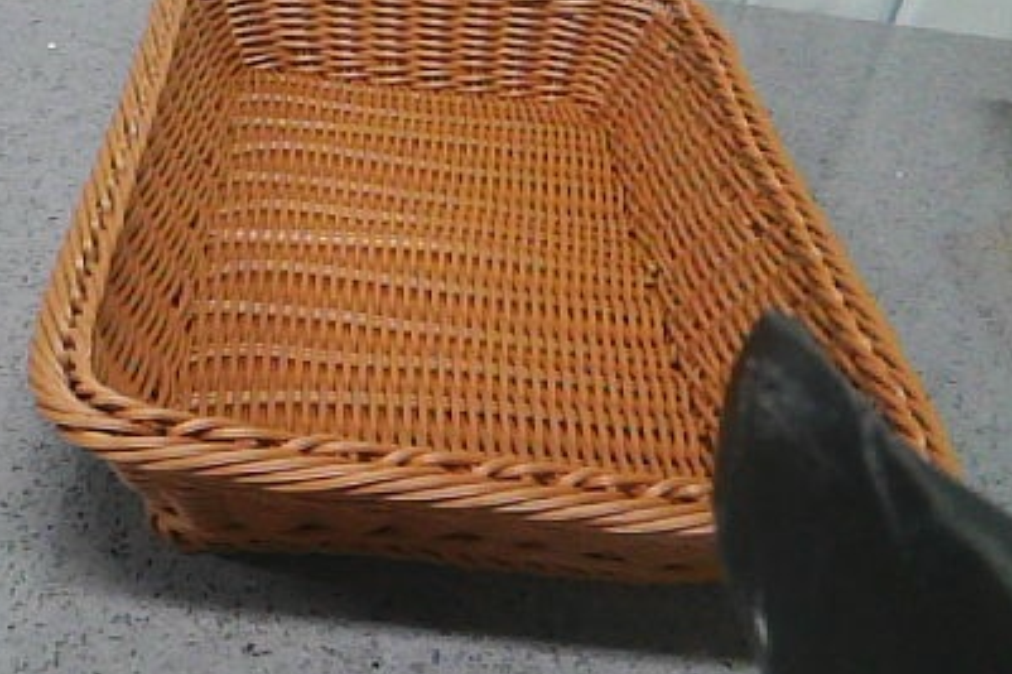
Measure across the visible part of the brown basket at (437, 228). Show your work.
Physical span ≈ 24.4 cm
Edge pixels: (71, 228), (861, 287)
Apparent span = √((861 - 71)² + (287 - 228)²) = 792 px
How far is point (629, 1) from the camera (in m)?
0.576
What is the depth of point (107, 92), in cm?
56.5
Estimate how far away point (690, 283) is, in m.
0.452
